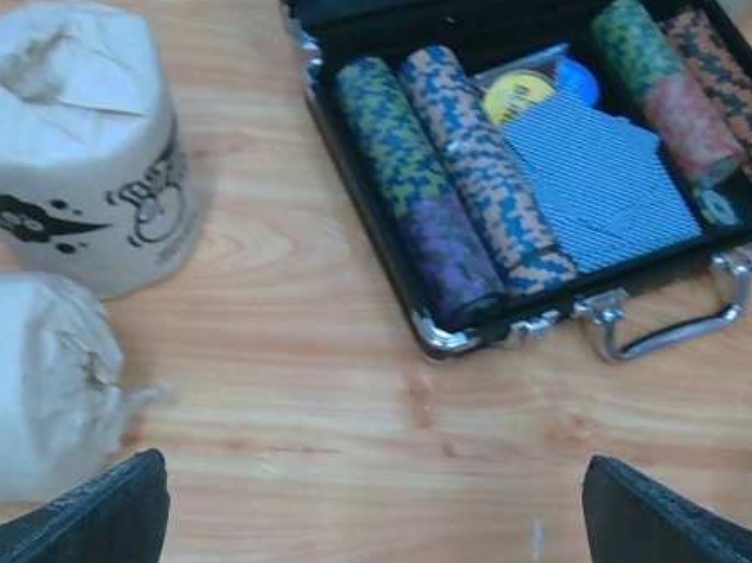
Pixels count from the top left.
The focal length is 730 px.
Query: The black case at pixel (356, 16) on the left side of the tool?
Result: Yes
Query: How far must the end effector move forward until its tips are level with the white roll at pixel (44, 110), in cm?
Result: 21.3
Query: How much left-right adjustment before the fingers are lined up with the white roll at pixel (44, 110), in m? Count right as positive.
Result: -0.147
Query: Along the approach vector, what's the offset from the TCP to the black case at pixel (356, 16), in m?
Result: 0.386
